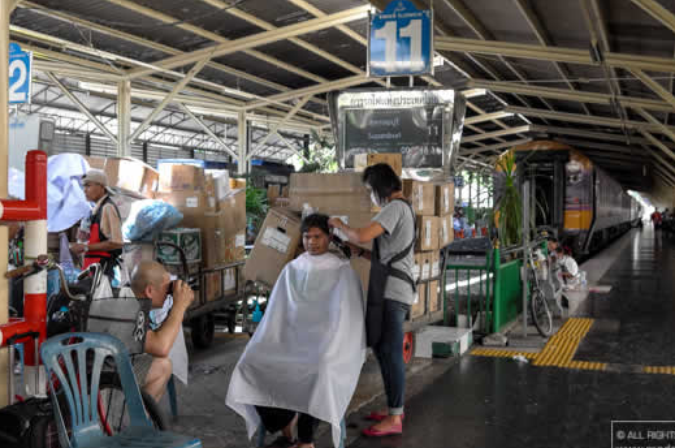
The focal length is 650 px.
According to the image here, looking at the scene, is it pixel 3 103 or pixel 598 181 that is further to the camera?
pixel 598 181

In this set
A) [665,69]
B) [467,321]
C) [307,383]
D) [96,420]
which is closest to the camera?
[96,420]

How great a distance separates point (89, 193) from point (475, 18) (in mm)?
7193

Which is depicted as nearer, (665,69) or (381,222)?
(381,222)

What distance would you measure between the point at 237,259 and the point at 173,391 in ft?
8.29

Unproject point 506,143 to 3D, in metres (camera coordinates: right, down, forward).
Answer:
(6.43, -3.04, 24.56)

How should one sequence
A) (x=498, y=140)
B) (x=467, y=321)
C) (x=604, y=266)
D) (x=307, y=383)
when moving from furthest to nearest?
(x=498, y=140) > (x=604, y=266) > (x=467, y=321) > (x=307, y=383)

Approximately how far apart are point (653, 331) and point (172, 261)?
528 centimetres

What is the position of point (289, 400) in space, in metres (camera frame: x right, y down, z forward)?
(-0.25, 0.91, 3.38)

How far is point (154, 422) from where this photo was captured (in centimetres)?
264

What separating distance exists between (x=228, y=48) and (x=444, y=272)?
7737 mm

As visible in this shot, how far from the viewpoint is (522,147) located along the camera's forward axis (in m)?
15.9

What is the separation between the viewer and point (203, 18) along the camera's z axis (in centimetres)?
1101

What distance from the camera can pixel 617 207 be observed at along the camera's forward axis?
78.5 feet

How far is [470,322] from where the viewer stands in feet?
22.1

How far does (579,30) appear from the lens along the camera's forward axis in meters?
9.72

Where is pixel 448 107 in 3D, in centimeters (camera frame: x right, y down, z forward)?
(118, -124, 690)

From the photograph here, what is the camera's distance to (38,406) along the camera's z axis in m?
2.37

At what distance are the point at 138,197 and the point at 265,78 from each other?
1071cm

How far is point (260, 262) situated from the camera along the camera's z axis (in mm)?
4645

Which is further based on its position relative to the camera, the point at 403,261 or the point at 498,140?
the point at 498,140

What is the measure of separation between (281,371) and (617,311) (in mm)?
6535

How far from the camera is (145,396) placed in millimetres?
2648
